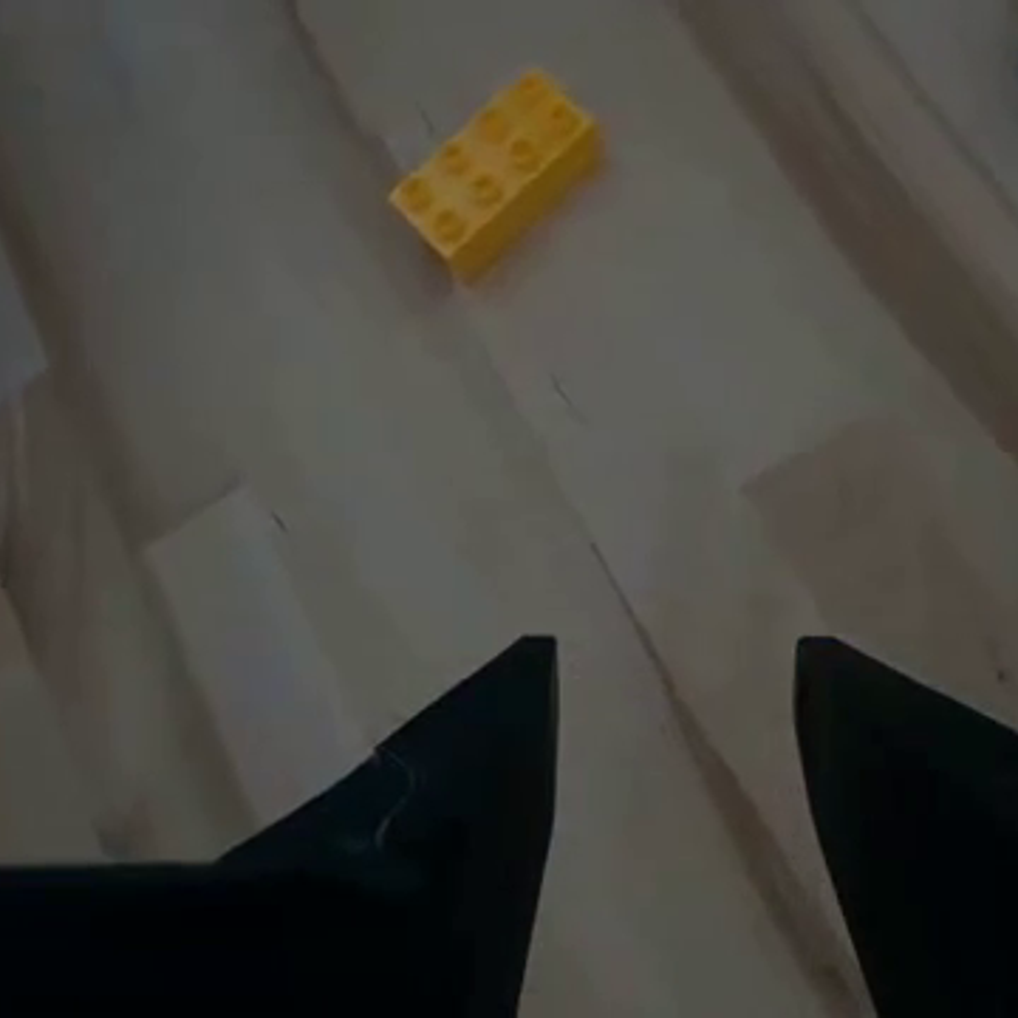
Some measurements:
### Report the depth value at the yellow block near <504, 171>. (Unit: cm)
28.8

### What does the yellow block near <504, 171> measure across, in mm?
36

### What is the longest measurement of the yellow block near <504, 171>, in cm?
6.3

